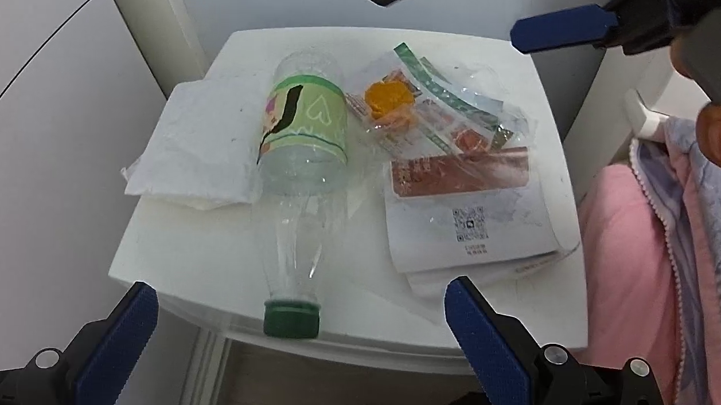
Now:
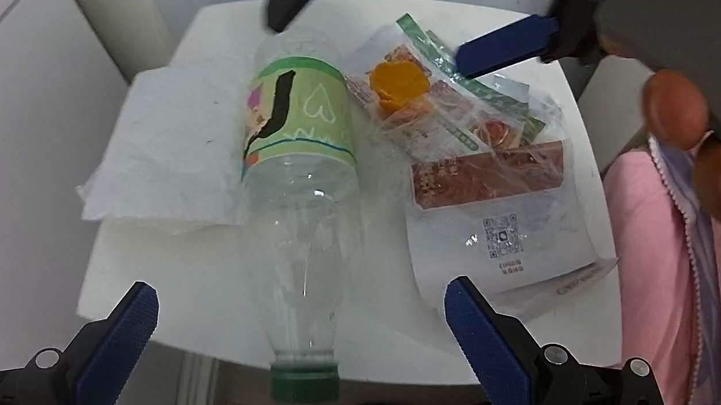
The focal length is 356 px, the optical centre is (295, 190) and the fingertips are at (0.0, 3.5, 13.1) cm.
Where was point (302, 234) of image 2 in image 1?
[301, 213]
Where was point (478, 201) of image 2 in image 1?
[448, 194]
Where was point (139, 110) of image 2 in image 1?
[176, 113]
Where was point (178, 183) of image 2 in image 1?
[205, 170]
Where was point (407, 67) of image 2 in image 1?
[397, 87]
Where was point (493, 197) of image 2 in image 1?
[462, 191]
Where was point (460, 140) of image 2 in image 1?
[437, 144]
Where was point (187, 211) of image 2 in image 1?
[212, 191]
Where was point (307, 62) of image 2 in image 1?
[313, 79]
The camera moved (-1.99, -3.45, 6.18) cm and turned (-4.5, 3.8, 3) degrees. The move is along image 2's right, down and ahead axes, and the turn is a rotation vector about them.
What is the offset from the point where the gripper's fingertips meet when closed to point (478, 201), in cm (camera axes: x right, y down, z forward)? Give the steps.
In image 1: (448, 194)
Lens distortion: too large to triangulate
Estimated depth ≈ 23.0 cm
Right of the camera ≈ 13.1 cm
Down from the camera ≈ 0.8 cm
Offset = (right, down, depth) - fingertips = (13.1, 0.8, 23.0) - (0.0, 3.5, 13.1) = (13.1, -2.7, 9.9) cm
Is that point where the fingertips would close? no
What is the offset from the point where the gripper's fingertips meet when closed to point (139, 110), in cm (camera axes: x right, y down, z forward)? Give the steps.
In image 1: (176, 113)
Lens distortion: too large to triangulate
Estimated depth ≈ 30.1 cm
Right of the camera ≈ -14.4 cm
Down from the camera ≈ -7.4 cm
Offset = (right, down, depth) - fingertips = (-14.4, -7.4, 30.1) - (0.0, 3.5, 13.1) = (-14.4, -10.9, 17.0) cm
Is that point where the fingertips would close? no
